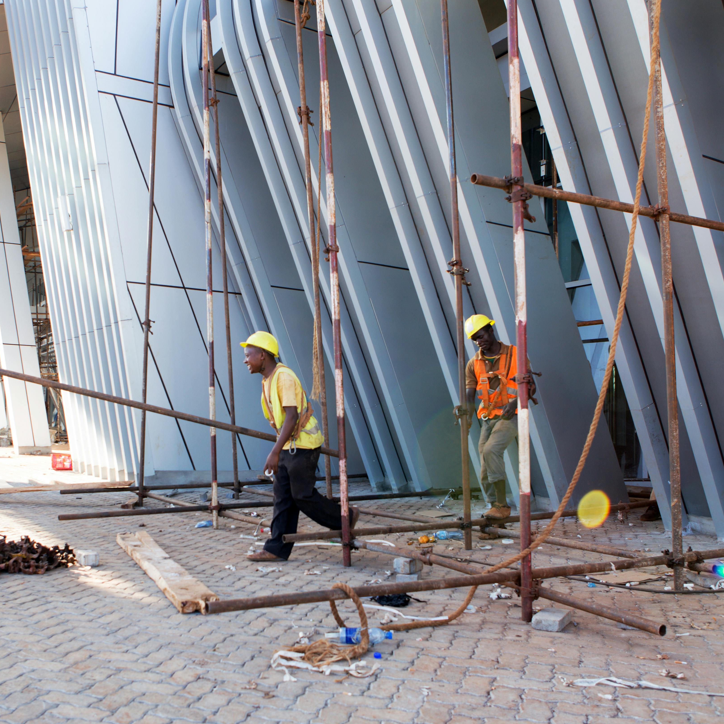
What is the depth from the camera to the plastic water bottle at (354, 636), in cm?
365.6
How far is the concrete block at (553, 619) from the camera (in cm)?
388.7
